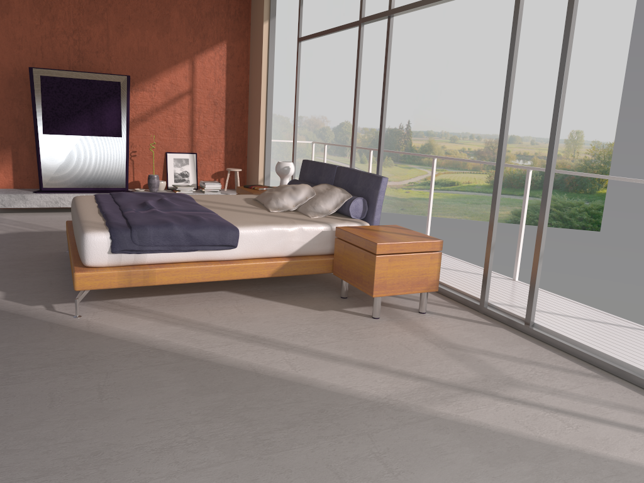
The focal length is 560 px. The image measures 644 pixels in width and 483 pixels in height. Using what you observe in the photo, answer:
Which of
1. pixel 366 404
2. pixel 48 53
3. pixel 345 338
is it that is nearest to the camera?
pixel 366 404

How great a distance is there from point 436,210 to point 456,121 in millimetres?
3885

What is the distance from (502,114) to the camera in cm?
396

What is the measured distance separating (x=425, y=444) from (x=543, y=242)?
189 centimetres

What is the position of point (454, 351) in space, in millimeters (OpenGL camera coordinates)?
(823, -686, -3465)

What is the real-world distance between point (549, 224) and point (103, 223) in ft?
73.9

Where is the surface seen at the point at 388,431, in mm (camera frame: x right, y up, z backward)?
(299, -854, -2512)

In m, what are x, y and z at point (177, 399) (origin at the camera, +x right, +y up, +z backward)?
(-0.70, -0.76, -2.69)

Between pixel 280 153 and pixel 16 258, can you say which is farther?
pixel 280 153

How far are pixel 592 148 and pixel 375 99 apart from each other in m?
9.15

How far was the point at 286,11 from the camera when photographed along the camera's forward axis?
24564 millimetres

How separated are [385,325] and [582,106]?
21.9m

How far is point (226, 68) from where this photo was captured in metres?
8.43

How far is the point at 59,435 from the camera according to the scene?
7.66 ft

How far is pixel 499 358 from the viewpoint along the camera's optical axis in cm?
341

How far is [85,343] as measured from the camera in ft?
10.8

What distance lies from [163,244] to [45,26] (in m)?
5.14

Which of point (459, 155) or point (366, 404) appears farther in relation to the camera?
point (459, 155)

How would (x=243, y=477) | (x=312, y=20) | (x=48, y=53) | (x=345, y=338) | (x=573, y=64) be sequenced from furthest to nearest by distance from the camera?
(x=312, y=20) → (x=573, y=64) → (x=48, y=53) → (x=345, y=338) → (x=243, y=477)

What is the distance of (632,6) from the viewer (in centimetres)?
2136

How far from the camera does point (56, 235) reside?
609 centimetres

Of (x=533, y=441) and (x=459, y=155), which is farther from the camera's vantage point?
(x=459, y=155)

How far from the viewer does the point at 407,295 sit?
4.58 metres
